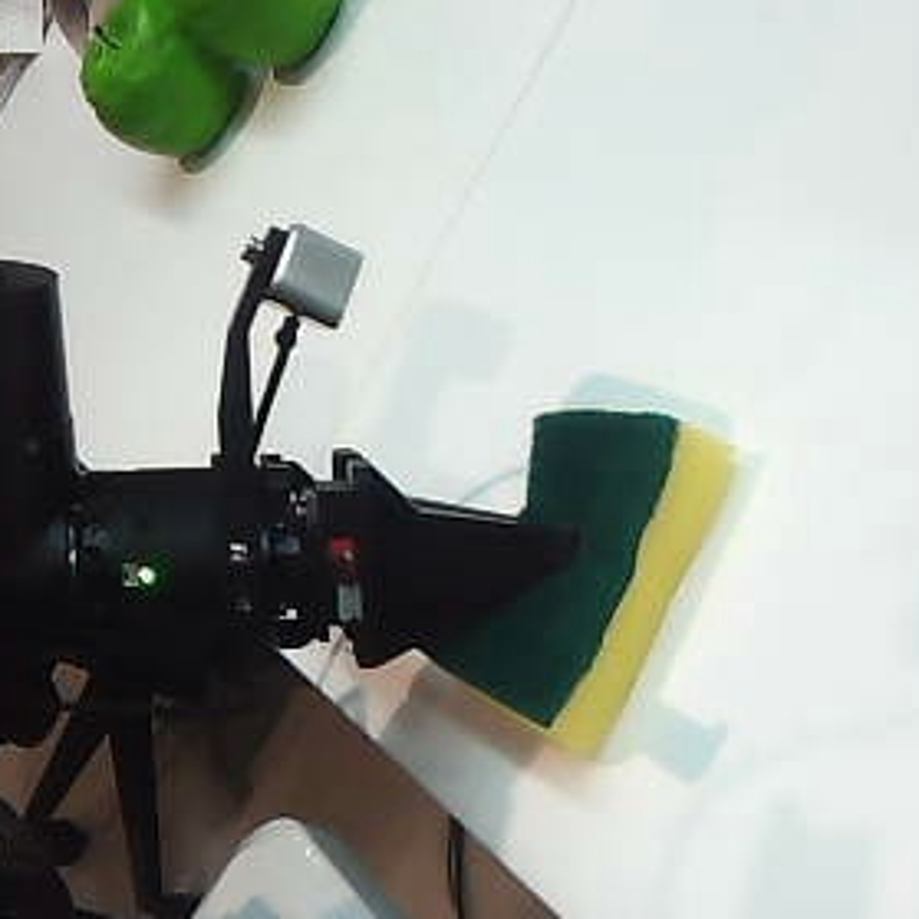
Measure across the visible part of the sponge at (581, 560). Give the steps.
Actual size ≈ 10.4 cm
Edges: (509, 709), (654, 413)
Apparent size = √((654 - 509)² + (709 - 413)²) = 330 px
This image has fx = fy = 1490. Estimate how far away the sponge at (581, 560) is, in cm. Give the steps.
Distance = focal length × actual size / apparent size = 1490 × 10.4 / 330 = 47.0 cm
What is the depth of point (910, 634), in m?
0.393
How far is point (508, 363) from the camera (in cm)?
56.2
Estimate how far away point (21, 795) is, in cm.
240.1
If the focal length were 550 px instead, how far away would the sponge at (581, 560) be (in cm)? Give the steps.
Distance = focal length × actual size / apparent size = 550 × 10.4 / 330 = 17.3 cm
